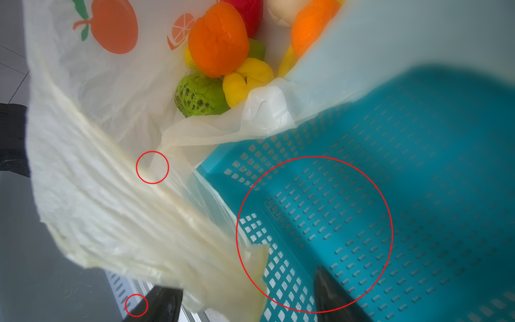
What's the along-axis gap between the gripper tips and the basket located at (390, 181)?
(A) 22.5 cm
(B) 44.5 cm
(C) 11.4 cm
C

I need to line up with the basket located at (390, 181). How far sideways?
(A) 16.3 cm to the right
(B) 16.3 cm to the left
A

